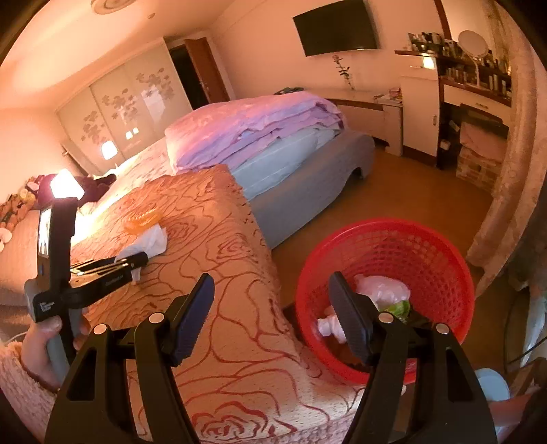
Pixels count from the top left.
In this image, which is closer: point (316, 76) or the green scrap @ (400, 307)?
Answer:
The green scrap @ (400, 307)
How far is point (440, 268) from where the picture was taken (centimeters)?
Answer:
19.9 centimeters
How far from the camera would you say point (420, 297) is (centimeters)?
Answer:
23.8 centimeters
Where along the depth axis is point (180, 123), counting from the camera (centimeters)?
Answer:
152.9 centimeters
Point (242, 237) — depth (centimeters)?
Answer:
24.4 centimeters
